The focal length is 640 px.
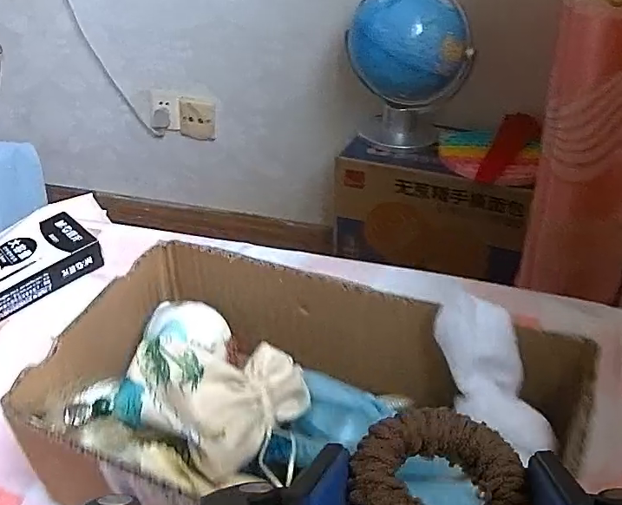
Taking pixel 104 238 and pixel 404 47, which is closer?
pixel 104 238

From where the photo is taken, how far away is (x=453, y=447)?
135 millimetres

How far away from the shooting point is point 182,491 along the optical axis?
0.705 feet

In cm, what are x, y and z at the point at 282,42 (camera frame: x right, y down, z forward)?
(-6.8, -41.5, 124.5)

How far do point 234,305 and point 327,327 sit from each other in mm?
54

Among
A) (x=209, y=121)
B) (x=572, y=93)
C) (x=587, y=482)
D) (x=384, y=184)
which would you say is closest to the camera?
(x=587, y=482)

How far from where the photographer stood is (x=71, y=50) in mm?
1419

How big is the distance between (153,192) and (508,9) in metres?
0.919

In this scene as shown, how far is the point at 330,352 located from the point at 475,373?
0.088 metres

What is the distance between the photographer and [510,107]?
114.8cm

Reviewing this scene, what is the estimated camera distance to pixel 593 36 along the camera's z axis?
649 mm

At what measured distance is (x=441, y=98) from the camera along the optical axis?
1.046 m

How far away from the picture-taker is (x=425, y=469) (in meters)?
0.249

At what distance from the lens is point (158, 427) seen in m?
0.234

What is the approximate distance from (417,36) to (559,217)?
373 millimetres

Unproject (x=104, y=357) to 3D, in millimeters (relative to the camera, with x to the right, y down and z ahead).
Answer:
(-104, 49, 307)
